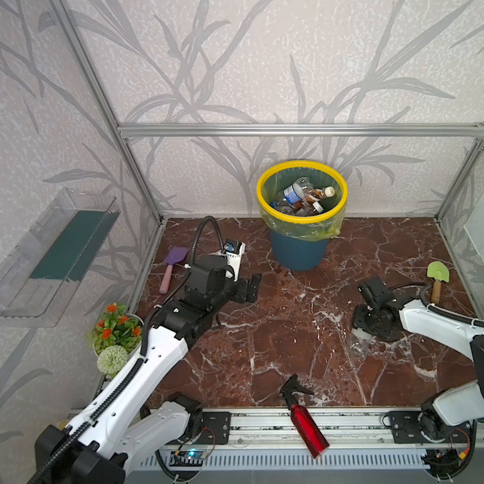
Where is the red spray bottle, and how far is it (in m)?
(291, 388), 0.801 m
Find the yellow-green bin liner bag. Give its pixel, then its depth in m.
(305, 209), 0.992 m
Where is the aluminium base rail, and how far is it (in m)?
(228, 428), 0.747 m
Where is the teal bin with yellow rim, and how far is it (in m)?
(301, 212), 0.998 m
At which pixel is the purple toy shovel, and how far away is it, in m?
(174, 254), 1.093 m
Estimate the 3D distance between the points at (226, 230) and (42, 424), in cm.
77.2
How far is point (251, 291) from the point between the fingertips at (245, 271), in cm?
9.6
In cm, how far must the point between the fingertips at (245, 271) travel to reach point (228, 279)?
11.4
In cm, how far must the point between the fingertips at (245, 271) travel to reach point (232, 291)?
12.3
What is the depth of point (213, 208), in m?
1.26
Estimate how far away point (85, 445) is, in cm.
38.3
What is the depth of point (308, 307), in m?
0.98
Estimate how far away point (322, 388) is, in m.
0.82
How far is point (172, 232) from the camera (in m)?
1.20
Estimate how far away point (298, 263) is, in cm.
108.9
